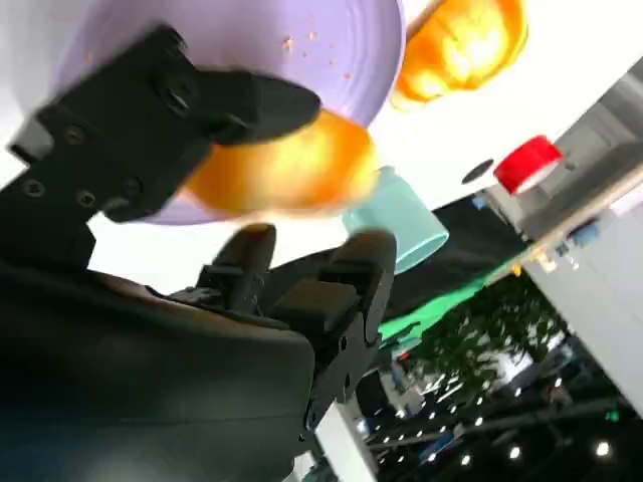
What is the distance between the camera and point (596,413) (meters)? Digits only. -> 4.119
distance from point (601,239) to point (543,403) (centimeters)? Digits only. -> 314.3
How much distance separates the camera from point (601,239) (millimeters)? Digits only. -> 2070
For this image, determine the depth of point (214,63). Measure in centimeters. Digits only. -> 20.8
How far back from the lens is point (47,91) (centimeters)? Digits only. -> 18.0
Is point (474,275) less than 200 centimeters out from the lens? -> yep
